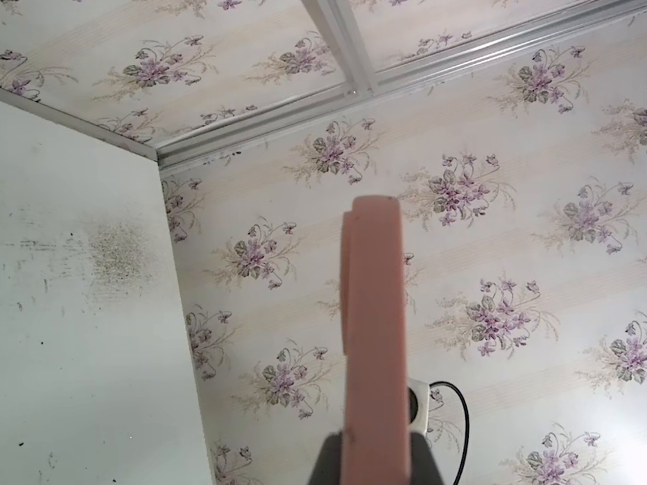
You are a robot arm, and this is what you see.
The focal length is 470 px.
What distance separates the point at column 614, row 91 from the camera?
About 0.730 metres.
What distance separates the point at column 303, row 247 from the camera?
About 0.851 metres.
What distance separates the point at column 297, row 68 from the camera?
About 0.735 metres.
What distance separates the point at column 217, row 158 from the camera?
About 0.891 metres.
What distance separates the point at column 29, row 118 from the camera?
About 0.582 metres.
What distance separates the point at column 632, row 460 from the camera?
About 0.716 metres.
